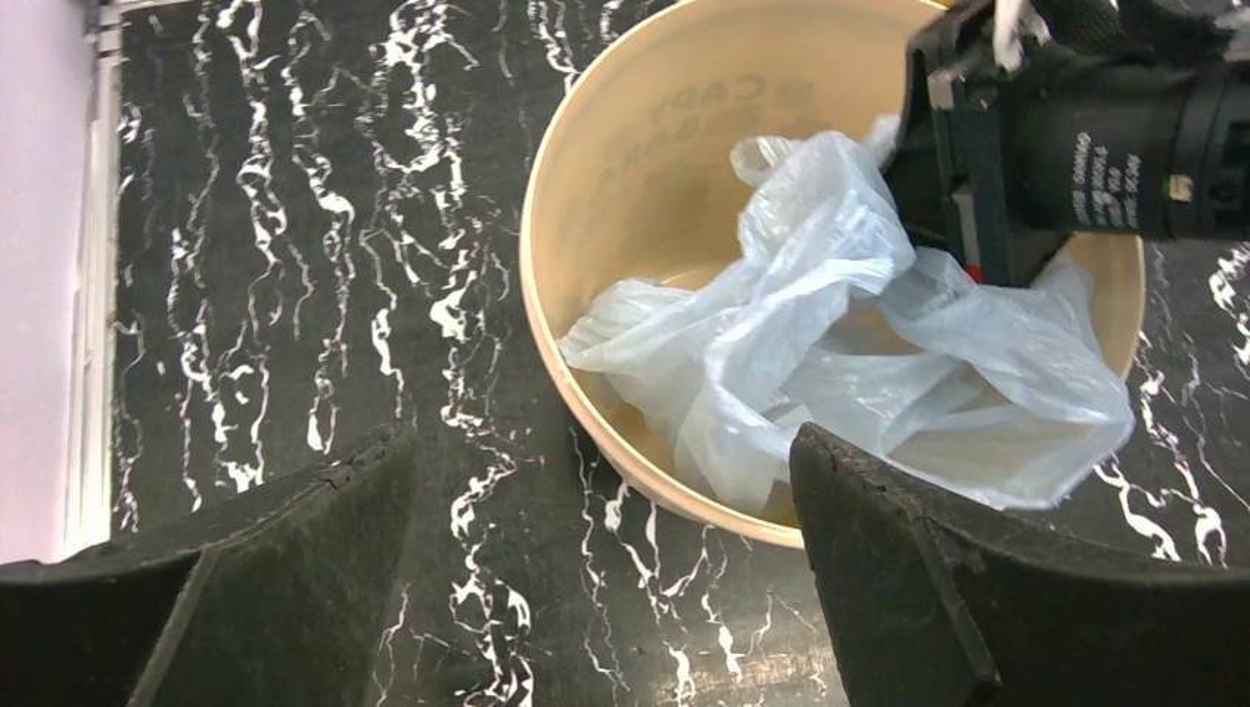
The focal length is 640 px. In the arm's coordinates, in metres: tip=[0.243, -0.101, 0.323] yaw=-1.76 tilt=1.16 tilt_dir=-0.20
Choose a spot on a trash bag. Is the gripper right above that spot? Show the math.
Trash bag: at (756, 368)
Going straight down, the gripper lands at: (605, 508)
Offset right in the image ≈ 0.053 m
Offset up in the image ≈ 0.033 m
Image right, in the arm's axes = (cos(yaw), sin(yaw)) = (cos(-1.76), sin(-1.76)) = (-0.188, -0.982)
Image up, in the arm's axes = (-sin(yaw), cos(yaw)) = (0.982, -0.188)
Move = offset right × image right + offset up × image up = 0.053 × (-0.188, -0.982) + 0.033 × (0.982, -0.188) = (0.022, -0.058) m
Goal = tip + move = (0.243, -0.101) + (0.022, -0.058) = (0.265, -0.159) m
Length of the move = √(0.022² + (-0.058)²) = 0.062 m
Lined up (within 0.02 m)? 0.062 ≥ 0.02, so no
